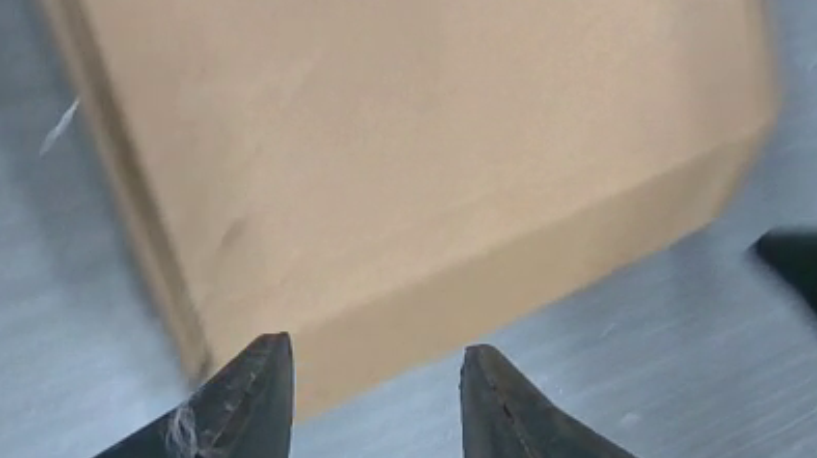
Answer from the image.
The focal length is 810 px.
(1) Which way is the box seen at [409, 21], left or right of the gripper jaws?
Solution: right
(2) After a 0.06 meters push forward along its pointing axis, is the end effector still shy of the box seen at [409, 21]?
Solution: Yes.
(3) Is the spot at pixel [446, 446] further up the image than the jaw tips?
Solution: No.
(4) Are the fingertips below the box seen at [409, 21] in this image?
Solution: Yes.
